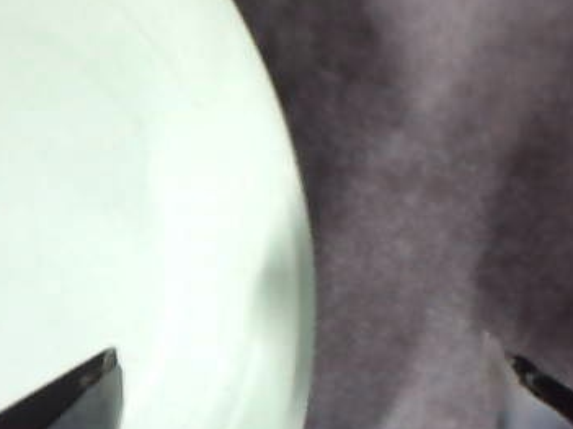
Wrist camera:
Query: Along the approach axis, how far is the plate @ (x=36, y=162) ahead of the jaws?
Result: ~0.051 m
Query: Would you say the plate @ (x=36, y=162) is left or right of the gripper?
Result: Left
